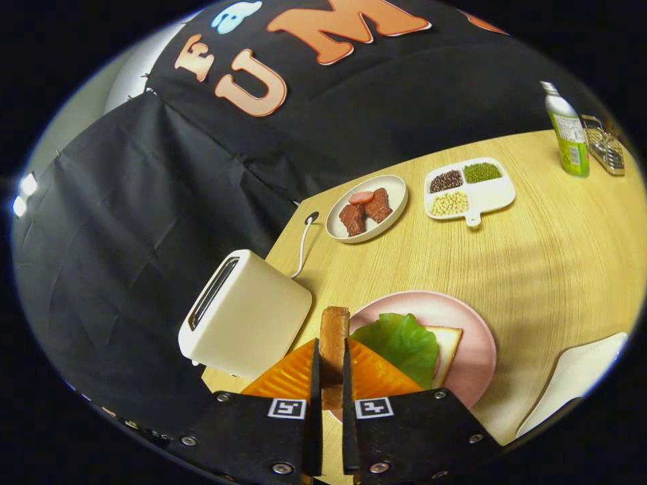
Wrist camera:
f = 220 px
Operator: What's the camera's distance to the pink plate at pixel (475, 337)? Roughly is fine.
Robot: 15 cm.
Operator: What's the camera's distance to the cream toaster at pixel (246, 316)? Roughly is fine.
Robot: 29 cm.
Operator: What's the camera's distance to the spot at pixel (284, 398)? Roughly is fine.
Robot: 7 cm.
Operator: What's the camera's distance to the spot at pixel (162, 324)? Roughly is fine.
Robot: 67 cm.
